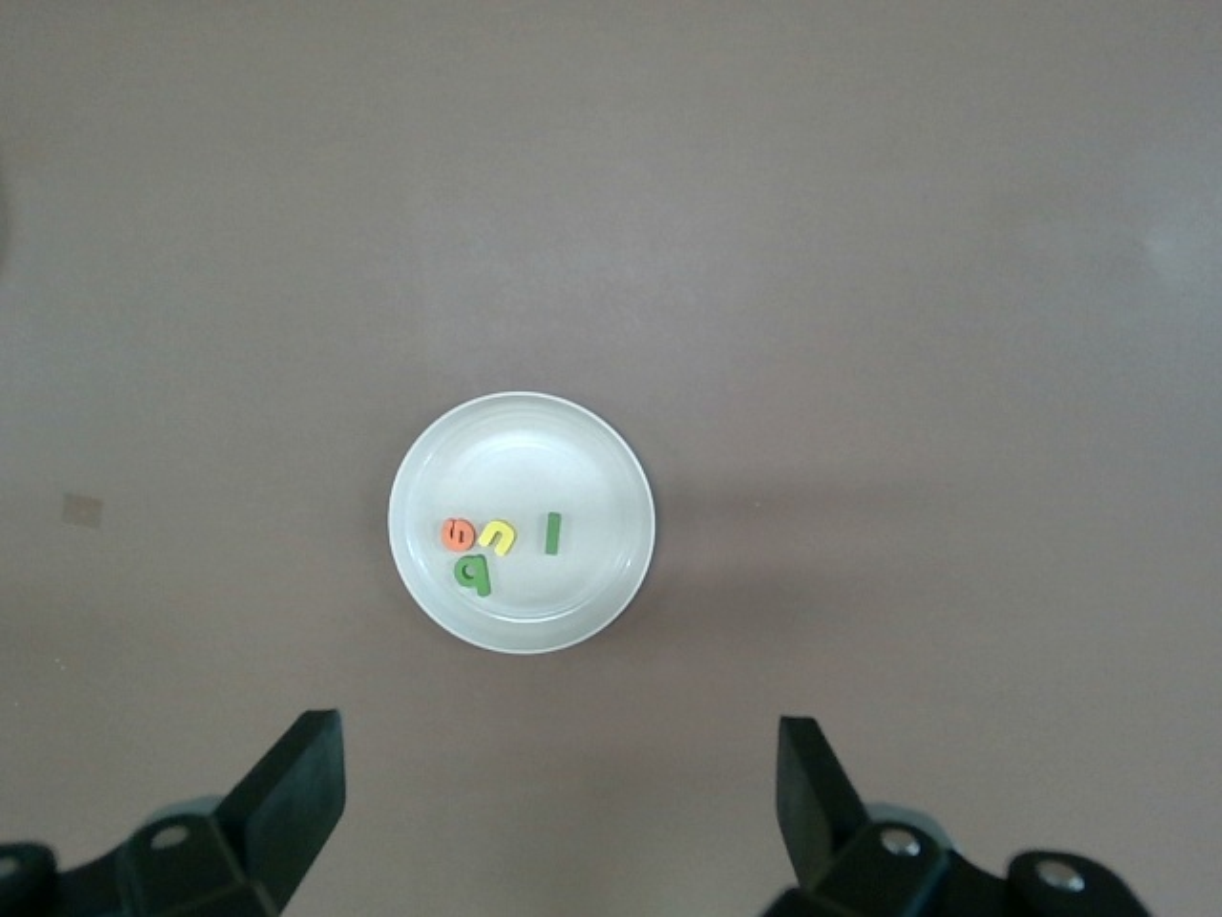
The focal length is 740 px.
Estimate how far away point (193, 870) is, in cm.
9.8
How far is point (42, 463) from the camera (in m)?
0.568
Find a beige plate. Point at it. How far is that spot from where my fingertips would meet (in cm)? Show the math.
Where the fingertips would meet: at (567, 730), depth ≈ 16.4 cm
Beige plate: at (524, 524), depth ≈ 56.6 cm
Ahead = object depth - fingertip depth = 56.6 - 16.4 = 40.2 cm
Right of the fingertips ≈ -5.9 cm
Down from the fingertips ≈ -1.2 cm
Total distance = √(ahead² + right² + down²) = √(40.2² + (-5.9)² + (-1.2)²) = 40.6 cm
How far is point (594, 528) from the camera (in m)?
0.565
